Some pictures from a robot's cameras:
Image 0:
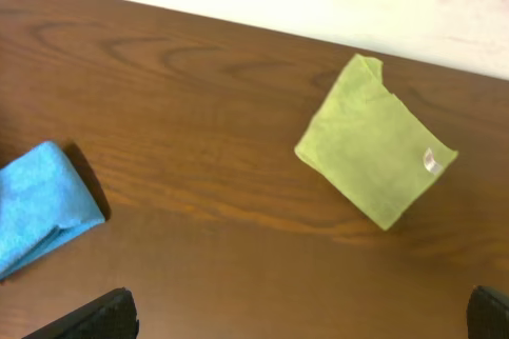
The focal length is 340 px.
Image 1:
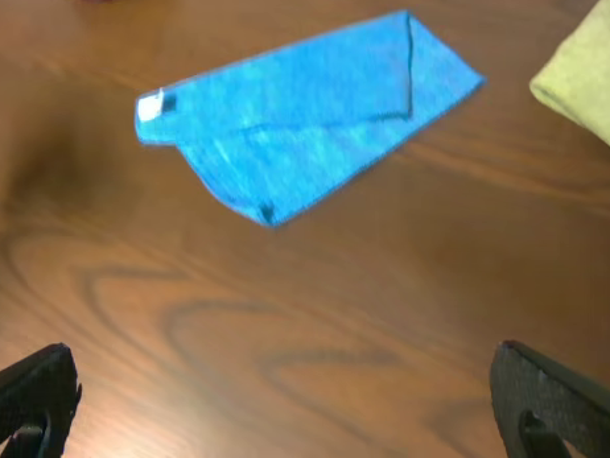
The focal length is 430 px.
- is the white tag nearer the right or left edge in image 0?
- right
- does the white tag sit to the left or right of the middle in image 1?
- left
